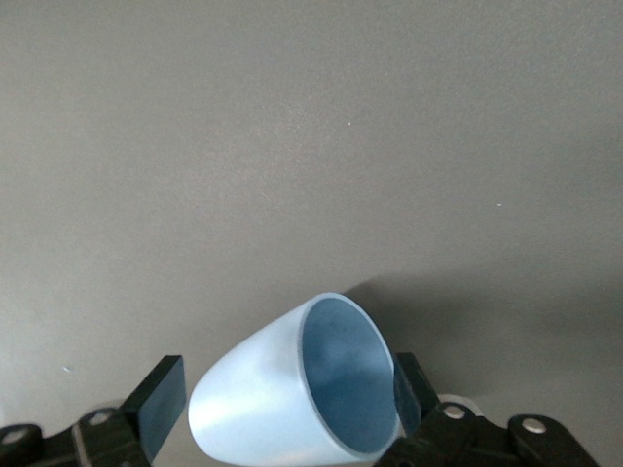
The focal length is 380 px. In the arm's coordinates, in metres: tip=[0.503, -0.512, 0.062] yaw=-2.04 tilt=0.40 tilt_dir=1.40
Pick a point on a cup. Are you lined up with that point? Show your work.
Cup: pixel (299, 394)
Where the gripper would land: (290, 380)
Error right in the picture ≈ 0.009 m
Error up in the picture ≈ 0.002 m
Picture right, in the arm's axes = (cos(yaw), sin(yaw)) = (cos(-2.04), sin(-2.04)) = (-0.452, -0.892)
Picture up, in the arm's axes = (-sin(yaw), cos(yaw)) = (0.892, -0.452)
Move = error right × picture right + error up × picture up = 0.009 × (-0.452, -0.892) + 0.002 × (0.892, -0.452) = (-0.002, -0.009) m
New position = tip + move = (0.503, -0.512) + (-0.002, -0.009) = (0.501, -0.521) m
Length of the move = √((-0.002)² + (-0.009)²) = 0.009 m
Lined up (within 0.02 m)? 0.009 < 0.02, so yes
